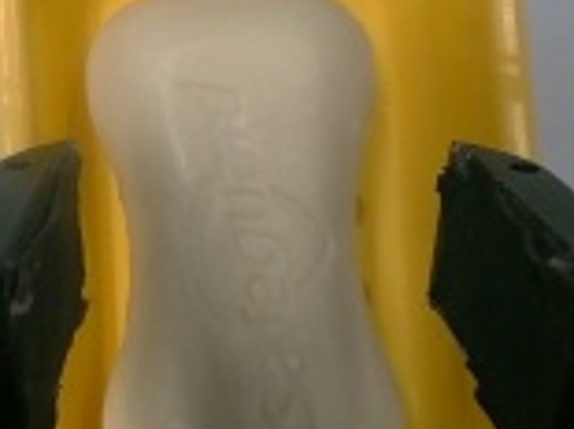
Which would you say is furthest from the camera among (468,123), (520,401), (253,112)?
(468,123)

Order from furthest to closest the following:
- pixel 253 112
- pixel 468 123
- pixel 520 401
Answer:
pixel 468 123 > pixel 253 112 > pixel 520 401

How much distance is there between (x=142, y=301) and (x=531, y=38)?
0.10m

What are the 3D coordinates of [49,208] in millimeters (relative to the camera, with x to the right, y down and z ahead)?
(-26, -1, 84)

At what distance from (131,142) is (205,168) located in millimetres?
14

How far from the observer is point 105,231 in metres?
0.15

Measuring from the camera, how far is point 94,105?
137 mm

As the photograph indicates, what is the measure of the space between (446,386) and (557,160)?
0.06m

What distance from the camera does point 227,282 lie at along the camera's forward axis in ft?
0.42

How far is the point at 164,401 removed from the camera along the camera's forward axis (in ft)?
0.42

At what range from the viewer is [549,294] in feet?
0.26

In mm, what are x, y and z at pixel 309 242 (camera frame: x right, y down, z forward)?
(3, 4, 130)

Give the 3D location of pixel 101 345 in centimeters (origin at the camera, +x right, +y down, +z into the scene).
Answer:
(-3.5, 2.5, 15.0)

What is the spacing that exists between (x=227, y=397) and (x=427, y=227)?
0.06m

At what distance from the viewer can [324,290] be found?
131 mm

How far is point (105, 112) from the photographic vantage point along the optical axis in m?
0.13

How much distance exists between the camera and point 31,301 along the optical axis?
0.248 feet

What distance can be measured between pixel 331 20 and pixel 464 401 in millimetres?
74

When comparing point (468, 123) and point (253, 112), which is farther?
point (468, 123)

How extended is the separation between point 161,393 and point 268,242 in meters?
0.03

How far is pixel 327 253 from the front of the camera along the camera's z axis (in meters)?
0.13

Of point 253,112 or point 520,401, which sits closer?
point 520,401

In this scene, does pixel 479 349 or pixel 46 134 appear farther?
pixel 46 134
